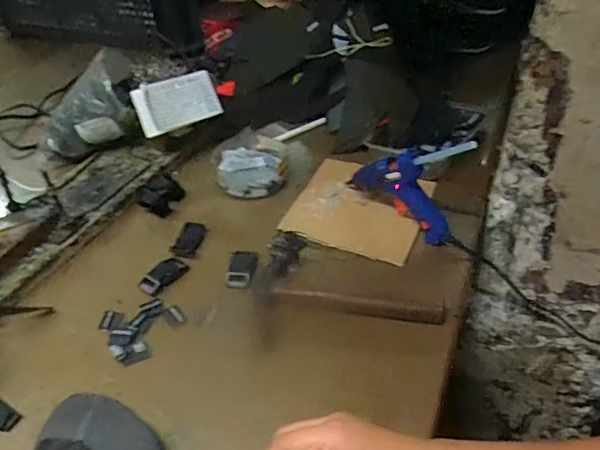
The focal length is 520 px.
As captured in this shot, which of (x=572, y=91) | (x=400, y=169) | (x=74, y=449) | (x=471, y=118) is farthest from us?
(x=471, y=118)

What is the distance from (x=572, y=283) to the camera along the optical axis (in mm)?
573

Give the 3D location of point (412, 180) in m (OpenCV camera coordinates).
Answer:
(0.125, -0.049, 0.580)

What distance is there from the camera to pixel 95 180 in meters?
0.686

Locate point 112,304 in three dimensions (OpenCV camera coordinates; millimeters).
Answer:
(-194, 83, 540)

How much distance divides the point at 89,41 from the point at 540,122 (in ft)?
3.277

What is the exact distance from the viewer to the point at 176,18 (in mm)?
1046

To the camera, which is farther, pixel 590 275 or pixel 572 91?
pixel 590 275

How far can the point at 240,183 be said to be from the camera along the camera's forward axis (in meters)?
0.667

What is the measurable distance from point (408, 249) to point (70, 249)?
38.2cm

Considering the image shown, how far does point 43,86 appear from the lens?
1.298m

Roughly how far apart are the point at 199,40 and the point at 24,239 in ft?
2.053

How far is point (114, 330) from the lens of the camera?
0.505 metres

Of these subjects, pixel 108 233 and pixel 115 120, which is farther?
pixel 115 120

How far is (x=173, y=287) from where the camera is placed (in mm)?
553

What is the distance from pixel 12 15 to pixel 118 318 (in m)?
0.966

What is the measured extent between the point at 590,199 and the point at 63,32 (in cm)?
110.6

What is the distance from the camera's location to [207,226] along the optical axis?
2.072 ft

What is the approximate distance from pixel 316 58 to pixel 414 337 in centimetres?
48.4

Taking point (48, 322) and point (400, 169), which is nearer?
point (48, 322)

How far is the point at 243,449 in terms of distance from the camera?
16.83 inches

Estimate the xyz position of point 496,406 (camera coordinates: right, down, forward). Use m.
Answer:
(0.283, 0.262, 0.750)

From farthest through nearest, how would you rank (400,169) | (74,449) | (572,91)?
1. (400,169)
2. (572,91)
3. (74,449)
